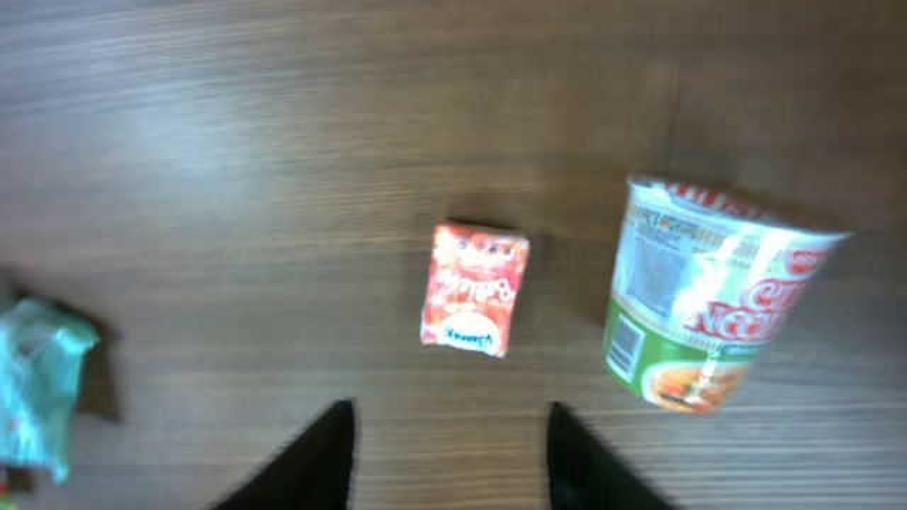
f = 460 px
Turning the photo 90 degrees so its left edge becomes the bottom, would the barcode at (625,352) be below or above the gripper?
above
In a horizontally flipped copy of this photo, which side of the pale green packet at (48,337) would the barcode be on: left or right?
left
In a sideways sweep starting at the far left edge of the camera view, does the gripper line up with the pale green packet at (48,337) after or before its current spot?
before
